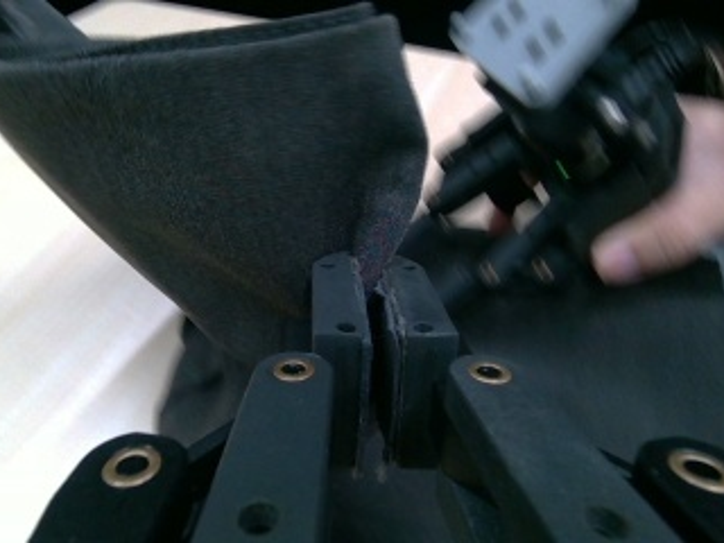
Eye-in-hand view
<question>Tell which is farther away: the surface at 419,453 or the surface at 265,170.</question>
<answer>The surface at 265,170, by depth.</answer>
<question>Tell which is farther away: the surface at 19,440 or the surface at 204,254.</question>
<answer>The surface at 19,440, by depth.</answer>
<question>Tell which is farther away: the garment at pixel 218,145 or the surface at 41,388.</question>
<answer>The surface at 41,388, by depth.</answer>
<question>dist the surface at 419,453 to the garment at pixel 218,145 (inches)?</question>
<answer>approx 3.6 in</answer>
